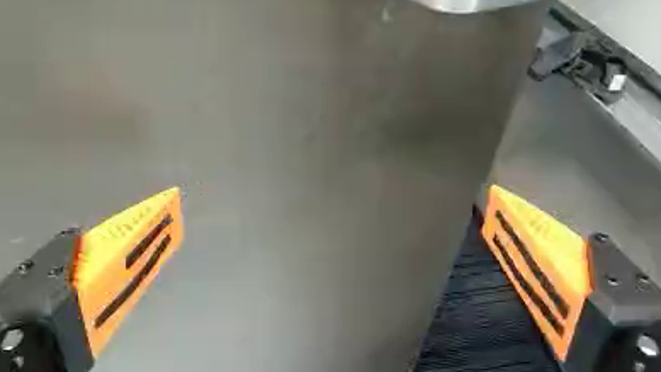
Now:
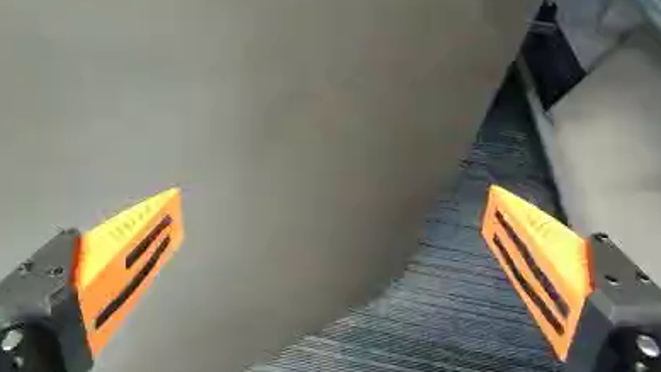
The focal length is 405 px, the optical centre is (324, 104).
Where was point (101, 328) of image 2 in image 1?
on the gripper
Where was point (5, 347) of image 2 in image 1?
on the gripper
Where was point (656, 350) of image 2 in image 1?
on the gripper
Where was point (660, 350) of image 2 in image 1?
on the gripper
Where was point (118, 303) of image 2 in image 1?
on the gripper
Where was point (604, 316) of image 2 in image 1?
on the gripper
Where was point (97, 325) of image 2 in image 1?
on the gripper
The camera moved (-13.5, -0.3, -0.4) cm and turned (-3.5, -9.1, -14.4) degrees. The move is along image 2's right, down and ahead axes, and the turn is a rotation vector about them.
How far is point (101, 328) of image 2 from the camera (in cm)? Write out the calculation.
Match in image 1: it moves with the camera, so can't triangulate
Estimated depth ≈ 12.7 cm
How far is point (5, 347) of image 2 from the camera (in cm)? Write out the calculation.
Match in image 1: it moves with the camera, so can't triangulate
Estimated depth ≈ 9.8 cm
